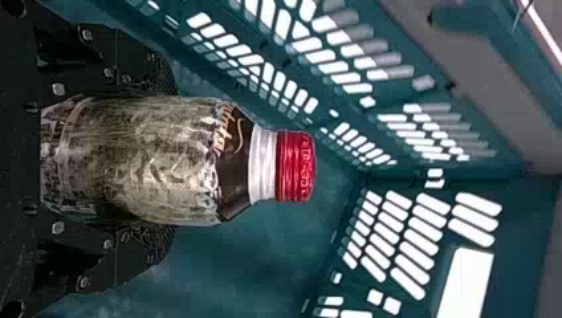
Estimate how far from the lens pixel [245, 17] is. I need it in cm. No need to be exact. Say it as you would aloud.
twenty-two centimetres
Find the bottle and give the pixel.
[153, 159]
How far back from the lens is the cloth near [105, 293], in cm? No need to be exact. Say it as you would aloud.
not visible
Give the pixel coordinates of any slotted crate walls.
[530, 199]
